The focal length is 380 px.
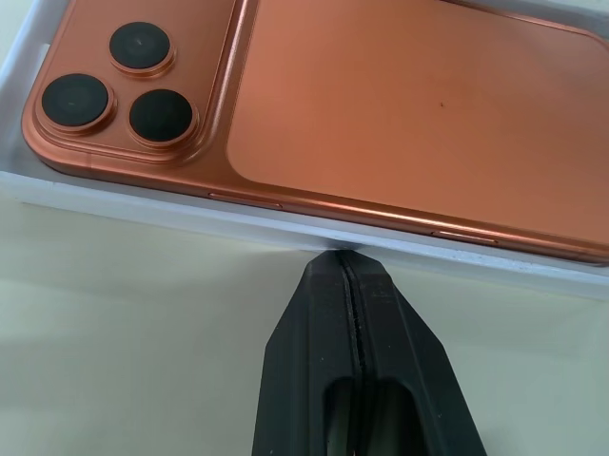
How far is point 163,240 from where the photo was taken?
9.9 centimetres

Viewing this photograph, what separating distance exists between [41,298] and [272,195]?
0.208 feet

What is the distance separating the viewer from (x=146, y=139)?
8.4cm

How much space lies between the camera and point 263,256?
0.331 ft

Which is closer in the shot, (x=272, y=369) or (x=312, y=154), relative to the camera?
(x=272, y=369)

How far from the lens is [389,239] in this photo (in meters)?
0.091

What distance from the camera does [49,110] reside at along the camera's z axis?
82 millimetres

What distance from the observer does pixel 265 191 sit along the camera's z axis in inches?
3.39

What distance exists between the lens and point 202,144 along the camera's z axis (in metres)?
0.089

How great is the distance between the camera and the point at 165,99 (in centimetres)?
8.7

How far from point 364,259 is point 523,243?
0.132 feet

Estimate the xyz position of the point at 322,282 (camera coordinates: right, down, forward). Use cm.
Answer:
(0.3, 1.0, 7.3)

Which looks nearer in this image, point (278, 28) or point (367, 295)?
point (367, 295)

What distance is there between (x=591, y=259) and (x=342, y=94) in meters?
0.076

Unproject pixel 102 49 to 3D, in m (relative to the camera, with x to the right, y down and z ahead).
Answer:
(-0.050, -0.045, 0.091)
